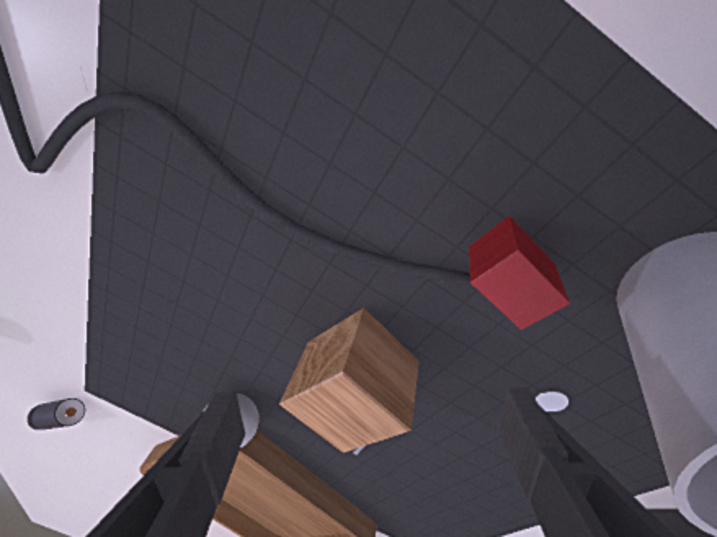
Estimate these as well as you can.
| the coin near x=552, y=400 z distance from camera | 21 cm. |
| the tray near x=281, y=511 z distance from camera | 38 cm. |
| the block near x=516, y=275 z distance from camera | 14 cm. |
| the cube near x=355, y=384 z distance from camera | 16 cm. |
